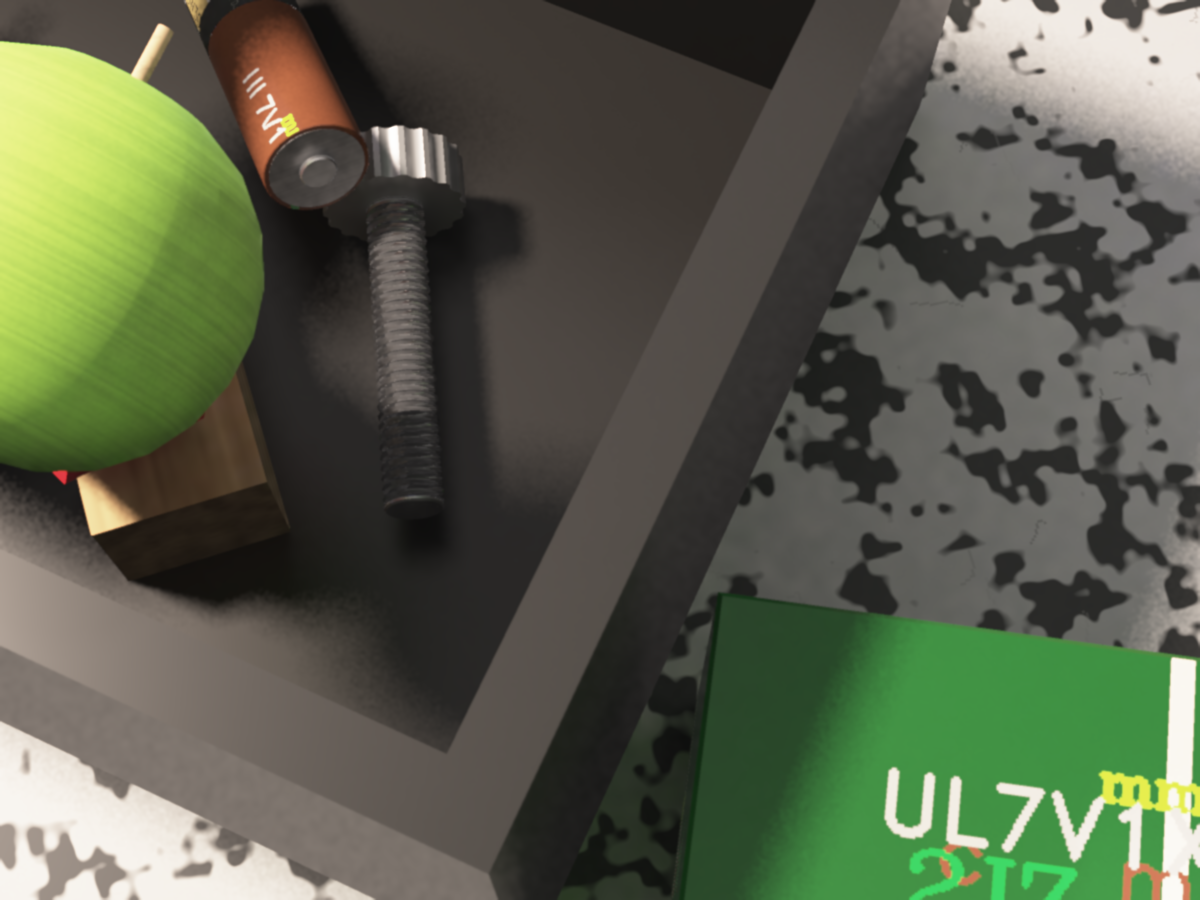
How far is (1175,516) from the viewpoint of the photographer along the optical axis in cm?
38.4

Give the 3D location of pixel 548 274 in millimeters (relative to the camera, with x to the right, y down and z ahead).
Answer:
(-11, -36, 400)

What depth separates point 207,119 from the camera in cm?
41.3

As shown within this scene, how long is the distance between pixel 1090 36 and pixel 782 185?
0.178 m

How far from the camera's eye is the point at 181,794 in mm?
337

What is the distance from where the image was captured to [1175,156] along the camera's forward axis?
41.3cm

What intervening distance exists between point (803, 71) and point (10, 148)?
11.2 centimetres

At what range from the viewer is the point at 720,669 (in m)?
0.295

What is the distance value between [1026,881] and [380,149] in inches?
7.38

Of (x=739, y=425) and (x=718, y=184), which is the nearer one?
(x=739, y=425)

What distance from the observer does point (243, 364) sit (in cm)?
39.2

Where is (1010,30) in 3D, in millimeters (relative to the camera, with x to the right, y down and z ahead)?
(90, -92, 424)

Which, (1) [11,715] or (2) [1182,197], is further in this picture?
(2) [1182,197]

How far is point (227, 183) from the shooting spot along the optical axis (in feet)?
0.898

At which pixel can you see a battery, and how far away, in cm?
(283,99), 36.4 cm

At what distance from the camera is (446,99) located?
414 mm

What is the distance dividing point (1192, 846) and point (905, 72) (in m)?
0.144
